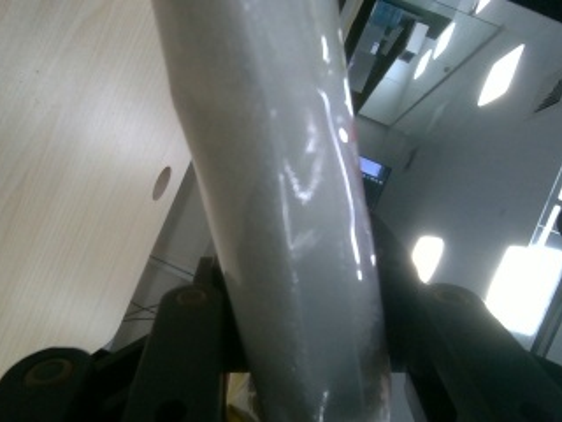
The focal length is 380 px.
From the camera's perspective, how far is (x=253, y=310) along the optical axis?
0.229ft

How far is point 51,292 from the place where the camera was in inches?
13.82

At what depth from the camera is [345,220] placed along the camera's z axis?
0.068 m

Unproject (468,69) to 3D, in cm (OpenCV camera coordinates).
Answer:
(211.2, -160.1, 440.3)

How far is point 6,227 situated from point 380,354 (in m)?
0.271

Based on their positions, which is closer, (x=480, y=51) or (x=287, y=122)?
(x=287, y=122)

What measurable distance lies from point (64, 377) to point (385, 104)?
4989mm

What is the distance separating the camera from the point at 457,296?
0.252ft

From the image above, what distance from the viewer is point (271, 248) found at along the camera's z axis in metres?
0.066

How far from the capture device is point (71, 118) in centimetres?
27.4

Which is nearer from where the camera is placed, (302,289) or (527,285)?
(302,289)

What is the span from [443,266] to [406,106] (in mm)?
2026

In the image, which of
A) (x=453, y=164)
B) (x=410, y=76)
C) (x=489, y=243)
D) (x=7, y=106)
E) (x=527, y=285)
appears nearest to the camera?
(x=7, y=106)

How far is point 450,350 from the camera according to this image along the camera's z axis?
0.207ft

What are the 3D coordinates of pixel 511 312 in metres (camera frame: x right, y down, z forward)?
(1.797, 0.788, 3.048)

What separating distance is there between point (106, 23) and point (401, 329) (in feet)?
0.959

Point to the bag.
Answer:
(287,201)

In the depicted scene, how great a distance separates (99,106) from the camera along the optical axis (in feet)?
1.000
